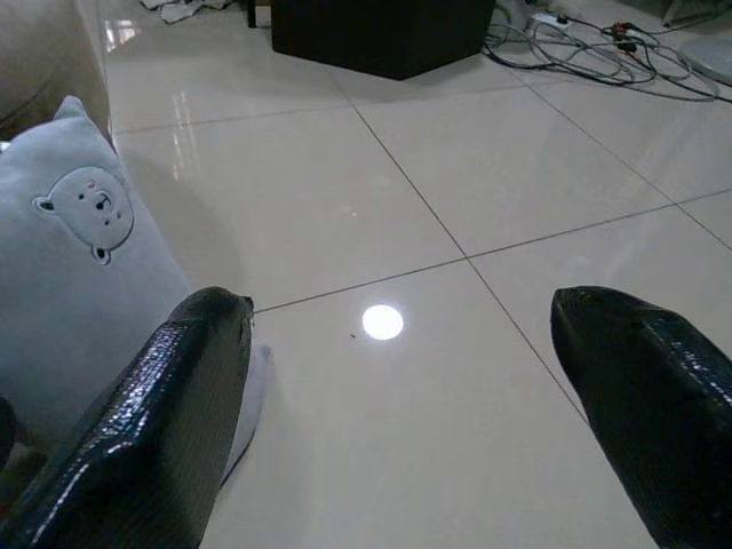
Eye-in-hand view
[request] How much is the distance from the surface at 462,301 to the surface at 96,291?
[reply] 52.1 cm
[request] What distance is the surface at 96,291 from the camera at?
[reply] 35.8 cm
[request] Can you estimate how far the surface at 342,460 is from the surface at 635,365?
[reply] 51.6 cm
[request] Could you estimate how far the surface at 597,238 is from the camera?
[reply] 85.8 cm
[request] Calculate the distance from the surface at 380,284 to the surface at 654,94.
[reply] 107.3 cm
[request] How far does the camera sit from the surface at 635,365?
[reply] 7.4 cm
[request] i need the depth for the surface at 380,284
[reply] 74.1 cm
